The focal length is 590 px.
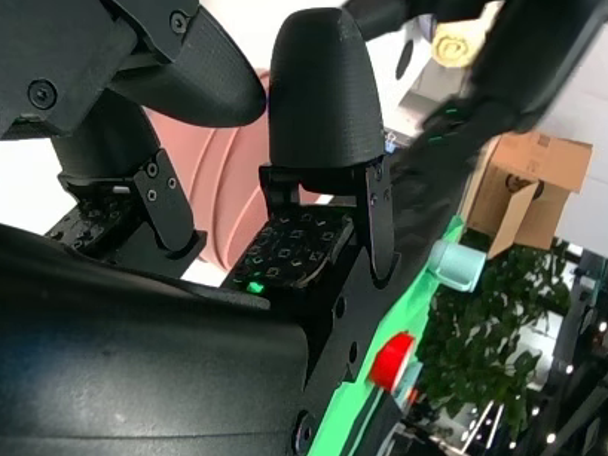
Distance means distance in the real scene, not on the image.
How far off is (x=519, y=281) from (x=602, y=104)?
1.548 meters

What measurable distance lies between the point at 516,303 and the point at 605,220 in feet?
4.015

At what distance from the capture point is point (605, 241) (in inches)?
80.14

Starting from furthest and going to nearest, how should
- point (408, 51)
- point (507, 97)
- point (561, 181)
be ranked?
point (561, 181) > point (408, 51) > point (507, 97)

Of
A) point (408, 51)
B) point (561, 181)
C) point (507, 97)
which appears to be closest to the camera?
point (507, 97)

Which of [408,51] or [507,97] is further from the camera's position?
[408,51]

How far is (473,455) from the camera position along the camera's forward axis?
15.205 feet

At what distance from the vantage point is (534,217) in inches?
72.68

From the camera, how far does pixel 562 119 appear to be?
1804mm

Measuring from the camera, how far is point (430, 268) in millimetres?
1030

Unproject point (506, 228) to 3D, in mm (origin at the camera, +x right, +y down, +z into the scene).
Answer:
(637, -1, 1831)

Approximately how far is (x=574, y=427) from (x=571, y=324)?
782 mm

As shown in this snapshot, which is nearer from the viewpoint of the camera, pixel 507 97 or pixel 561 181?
pixel 507 97

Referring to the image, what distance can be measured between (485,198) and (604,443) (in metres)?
3.299

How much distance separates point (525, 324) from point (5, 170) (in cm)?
328.8

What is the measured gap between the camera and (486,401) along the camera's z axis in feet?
10.762

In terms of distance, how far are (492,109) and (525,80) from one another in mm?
19

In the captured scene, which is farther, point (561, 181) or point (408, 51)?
point (561, 181)

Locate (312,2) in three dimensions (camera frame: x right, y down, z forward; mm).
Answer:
(8, -193, 490)

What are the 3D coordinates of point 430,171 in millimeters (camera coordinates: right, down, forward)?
(63, -29, 292)

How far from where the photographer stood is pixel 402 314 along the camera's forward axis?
99.3 centimetres

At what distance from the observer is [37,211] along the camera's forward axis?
0.294 m

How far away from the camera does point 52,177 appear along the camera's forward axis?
11.50 inches
